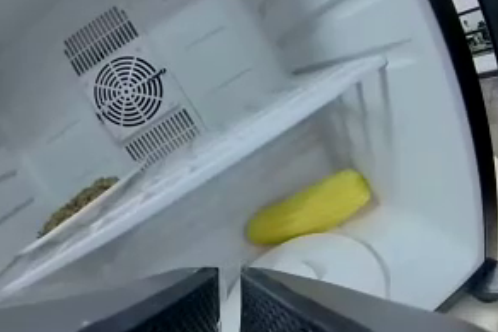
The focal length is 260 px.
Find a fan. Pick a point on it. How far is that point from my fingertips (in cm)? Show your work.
Where the fingertips would meet: pixel (212, 267), depth ≈ 10.7 cm
Fan: pixel (127, 85), depth ≈ 27.7 cm
Forward = object depth - fingertip depth = 27.7 - 10.7 = 17.0 cm
Right of the fingertips ≈ -10.8 cm
Down from the fingertips ≈ -12.2 cm
Straight-line distance = √(forward² + right² + down²) = √(17.0² + (-10.8)² + (-12.2)²) = 23.5 cm
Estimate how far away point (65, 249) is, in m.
0.145
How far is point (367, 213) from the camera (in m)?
0.256
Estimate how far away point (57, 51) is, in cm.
26.7
